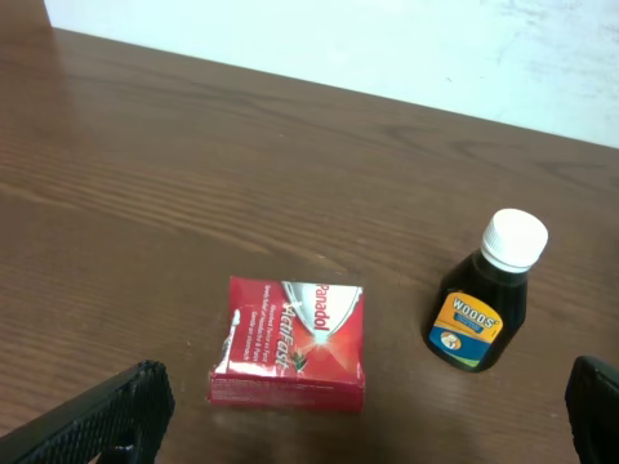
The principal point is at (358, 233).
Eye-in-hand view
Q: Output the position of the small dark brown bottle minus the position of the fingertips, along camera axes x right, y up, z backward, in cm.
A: (7.0, -1.9, -15.2)
